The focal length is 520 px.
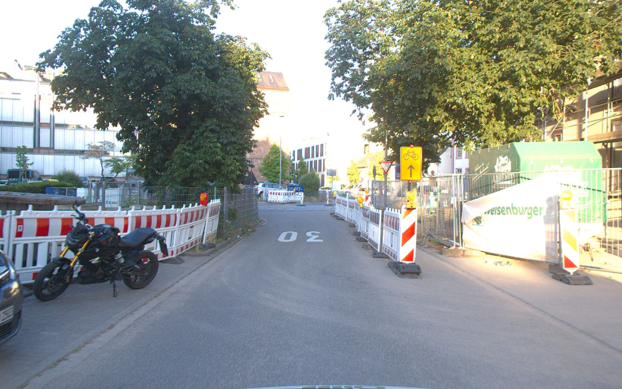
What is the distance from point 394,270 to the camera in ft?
34.1

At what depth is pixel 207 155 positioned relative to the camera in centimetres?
1559

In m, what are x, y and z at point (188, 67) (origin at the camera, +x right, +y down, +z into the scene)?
(-4.16, -3.84, 17.00)

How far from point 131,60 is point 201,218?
4.87 metres

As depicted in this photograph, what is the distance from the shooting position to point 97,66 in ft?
56.2

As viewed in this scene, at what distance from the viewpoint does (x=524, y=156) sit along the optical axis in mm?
11813

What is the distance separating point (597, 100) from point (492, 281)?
13076 mm

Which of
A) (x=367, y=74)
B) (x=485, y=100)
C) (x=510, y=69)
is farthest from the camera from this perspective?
(x=367, y=74)

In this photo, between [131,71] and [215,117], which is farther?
[215,117]

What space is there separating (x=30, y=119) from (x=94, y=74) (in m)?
72.8

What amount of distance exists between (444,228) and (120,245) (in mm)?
12145

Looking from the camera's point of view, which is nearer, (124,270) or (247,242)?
(124,270)

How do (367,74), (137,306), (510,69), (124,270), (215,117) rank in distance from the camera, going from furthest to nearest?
1. (215,117)
2. (367,74)
3. (510,69)
4. (124,270)
5. (137,306)

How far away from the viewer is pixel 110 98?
56.9ft

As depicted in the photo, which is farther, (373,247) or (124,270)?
(373,247)

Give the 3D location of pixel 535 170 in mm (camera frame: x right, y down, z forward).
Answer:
(4650, -423, 11088)

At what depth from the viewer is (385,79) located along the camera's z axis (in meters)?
16.1

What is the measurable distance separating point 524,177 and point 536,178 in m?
0.90

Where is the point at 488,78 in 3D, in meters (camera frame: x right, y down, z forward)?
(4.73, -2.96, 14.40)

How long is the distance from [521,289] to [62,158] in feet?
271

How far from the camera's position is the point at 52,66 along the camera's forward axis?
15756 millimetres

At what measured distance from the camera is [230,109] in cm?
1728

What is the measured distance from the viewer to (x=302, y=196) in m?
47.6
